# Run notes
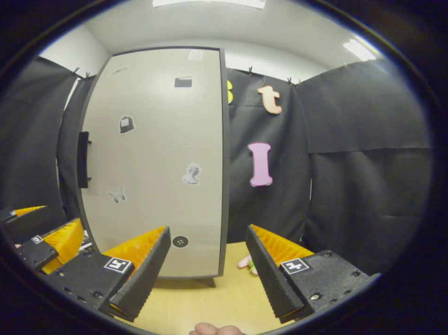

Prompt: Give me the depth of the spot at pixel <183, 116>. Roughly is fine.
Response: Around 326 millimeters.

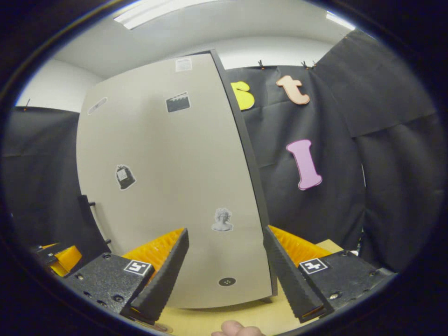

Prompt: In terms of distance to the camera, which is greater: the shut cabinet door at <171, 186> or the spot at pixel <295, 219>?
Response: My answer is the spot at pixel <295, 219>.

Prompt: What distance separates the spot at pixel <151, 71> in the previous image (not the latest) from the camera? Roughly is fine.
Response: 299 millimeters from the camera.

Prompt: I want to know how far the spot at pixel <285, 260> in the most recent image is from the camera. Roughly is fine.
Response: Around 75 millimeters.

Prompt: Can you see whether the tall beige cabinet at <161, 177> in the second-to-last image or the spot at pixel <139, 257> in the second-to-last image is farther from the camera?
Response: The tall beige cabinet at <161, 177> in the second-to-last image is further away.

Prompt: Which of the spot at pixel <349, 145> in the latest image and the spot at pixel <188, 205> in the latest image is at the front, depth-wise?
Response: Pretty sure it's the spot at pixel <188, 205> in the latest image.

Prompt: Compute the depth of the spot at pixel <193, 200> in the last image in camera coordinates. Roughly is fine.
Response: The depth is 233 millimeters.

